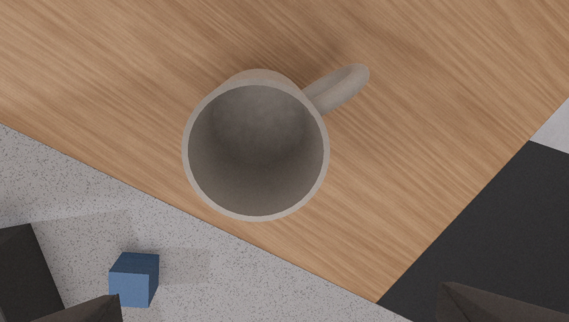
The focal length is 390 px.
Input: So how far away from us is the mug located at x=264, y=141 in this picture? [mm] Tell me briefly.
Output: Roughly 273 millimeters.
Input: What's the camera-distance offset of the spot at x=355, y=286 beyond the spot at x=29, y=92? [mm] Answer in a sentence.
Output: That's about 54 millimeters.
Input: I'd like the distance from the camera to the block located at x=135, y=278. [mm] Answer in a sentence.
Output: The block located at x=135, y=278 sits about 271 millimeters away.
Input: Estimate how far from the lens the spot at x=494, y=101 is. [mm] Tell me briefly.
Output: Looks like 277 millimeters.
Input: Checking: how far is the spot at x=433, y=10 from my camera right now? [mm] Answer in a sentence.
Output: That's 258 millimeters.
